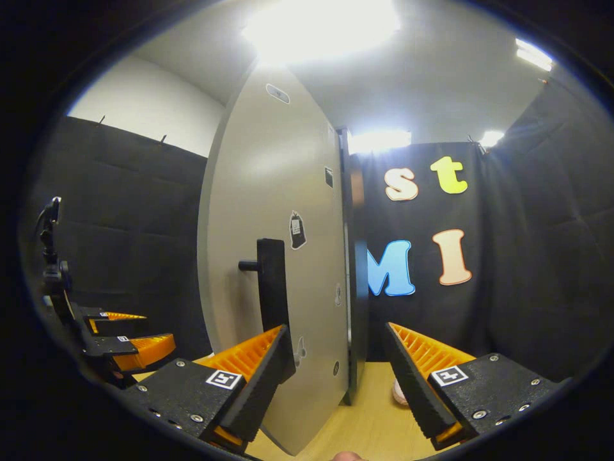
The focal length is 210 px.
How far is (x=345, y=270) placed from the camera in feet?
1.366

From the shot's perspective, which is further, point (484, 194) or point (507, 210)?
point (484, 194)

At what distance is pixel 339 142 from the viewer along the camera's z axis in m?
0.475

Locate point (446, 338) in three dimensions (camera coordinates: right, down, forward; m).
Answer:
(0.618, 0.567, 0.651)

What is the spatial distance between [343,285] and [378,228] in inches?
24.78

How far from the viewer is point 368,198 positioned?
3.374ft

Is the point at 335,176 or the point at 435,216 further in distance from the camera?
the point at 435,216

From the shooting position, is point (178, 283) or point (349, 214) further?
point (178, 283)

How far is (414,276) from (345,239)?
59.6 centimetres

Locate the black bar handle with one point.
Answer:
(272, 282)

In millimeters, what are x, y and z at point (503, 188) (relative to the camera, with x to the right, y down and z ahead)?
(946, -250, 634)

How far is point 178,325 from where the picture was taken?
80.7cm

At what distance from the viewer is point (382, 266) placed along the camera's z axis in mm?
878

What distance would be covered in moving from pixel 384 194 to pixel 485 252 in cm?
62.6

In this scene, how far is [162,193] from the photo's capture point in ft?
2.931

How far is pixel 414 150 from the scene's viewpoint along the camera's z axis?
101.9 cm

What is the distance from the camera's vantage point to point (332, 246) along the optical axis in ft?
1.204

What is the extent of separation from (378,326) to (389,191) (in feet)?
2.547
